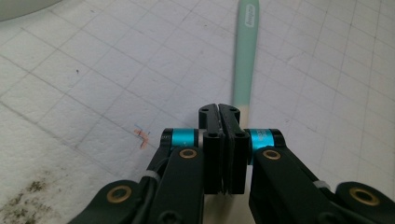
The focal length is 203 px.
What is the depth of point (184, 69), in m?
0.128
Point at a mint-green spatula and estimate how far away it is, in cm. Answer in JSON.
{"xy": [245, 56], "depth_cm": 13.7}
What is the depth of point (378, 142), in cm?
13.3
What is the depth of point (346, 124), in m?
0.134
